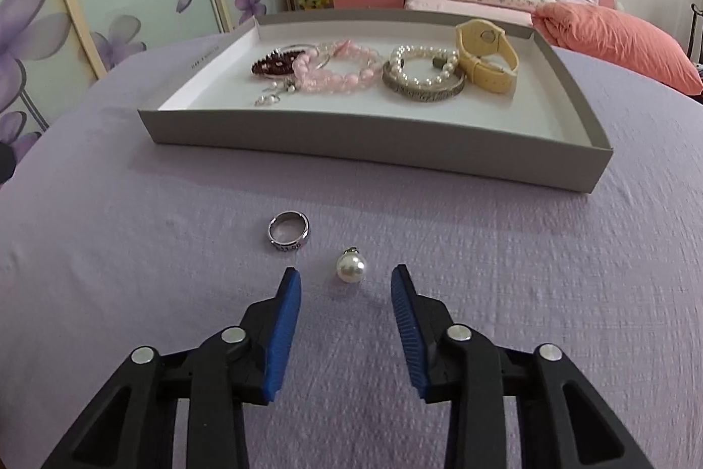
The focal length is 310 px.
Prompt: In the picture, does the path from the grey tray seen at (373, 144) to the loose pearl pendant go down or up?
Response: Down

Prompt: Is the loose pearl pendant narrow enough for fingers limited to a 3cm opening?
Response: Yes

